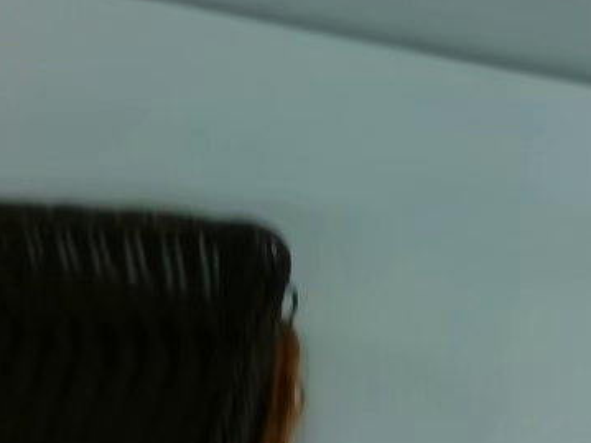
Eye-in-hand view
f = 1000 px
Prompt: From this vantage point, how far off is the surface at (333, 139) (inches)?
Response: about 30.0 inches

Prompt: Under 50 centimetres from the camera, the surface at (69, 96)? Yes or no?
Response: no

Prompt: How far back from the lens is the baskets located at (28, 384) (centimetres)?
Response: about 66.4 centimetres

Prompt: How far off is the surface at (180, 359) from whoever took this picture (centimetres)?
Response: about 66.3 centimetres

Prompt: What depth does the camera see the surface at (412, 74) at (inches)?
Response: about 31.0 inches

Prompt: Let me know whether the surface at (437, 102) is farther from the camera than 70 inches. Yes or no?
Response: no

